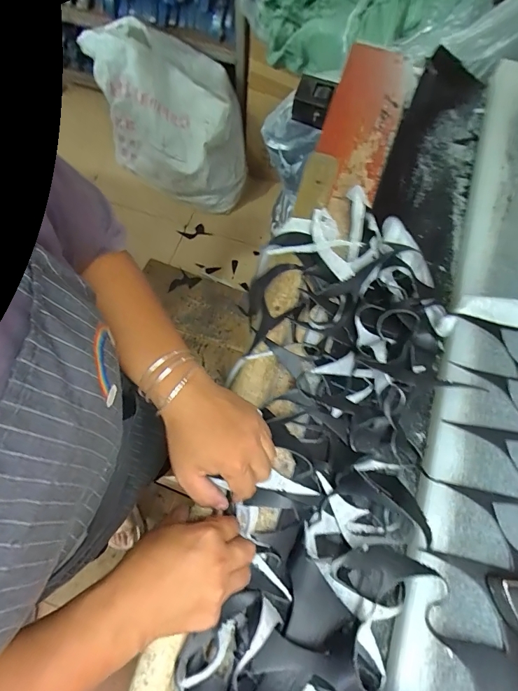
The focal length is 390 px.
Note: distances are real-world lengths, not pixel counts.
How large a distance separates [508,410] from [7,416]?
0.481 meters

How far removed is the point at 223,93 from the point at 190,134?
0.573ft

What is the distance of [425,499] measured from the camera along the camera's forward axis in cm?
42.0

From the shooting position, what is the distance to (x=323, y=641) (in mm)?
369

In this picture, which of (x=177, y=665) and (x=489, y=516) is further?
(x=489, y=516)

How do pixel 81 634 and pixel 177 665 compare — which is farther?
pixel 177 665

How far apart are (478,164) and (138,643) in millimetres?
717

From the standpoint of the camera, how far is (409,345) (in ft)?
1.573

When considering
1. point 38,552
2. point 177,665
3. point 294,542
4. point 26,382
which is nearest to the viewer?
point 26,382

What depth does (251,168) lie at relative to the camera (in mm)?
1580

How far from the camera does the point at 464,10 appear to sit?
2.499 feet

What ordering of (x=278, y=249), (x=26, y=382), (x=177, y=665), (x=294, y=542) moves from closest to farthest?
(x=26, y=382), (x=177, y=665), (x=294, y=542), (x=278, y=249)

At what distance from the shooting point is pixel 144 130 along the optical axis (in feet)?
4.366

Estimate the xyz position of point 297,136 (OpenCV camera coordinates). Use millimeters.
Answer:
(90, -494, 922)

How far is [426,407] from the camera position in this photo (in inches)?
19.22

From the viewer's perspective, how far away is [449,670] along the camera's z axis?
14.11 inches

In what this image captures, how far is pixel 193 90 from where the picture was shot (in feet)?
4.211

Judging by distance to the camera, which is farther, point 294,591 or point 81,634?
point 294,591

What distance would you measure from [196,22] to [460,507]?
4.994 ft

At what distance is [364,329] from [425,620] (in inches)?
12.01

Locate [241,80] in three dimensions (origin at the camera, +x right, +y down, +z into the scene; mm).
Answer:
(-59, -903, 1335)

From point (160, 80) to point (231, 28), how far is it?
0.938 ft

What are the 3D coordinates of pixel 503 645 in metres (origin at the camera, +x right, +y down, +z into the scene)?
(0.230, 0.282, 0.368)
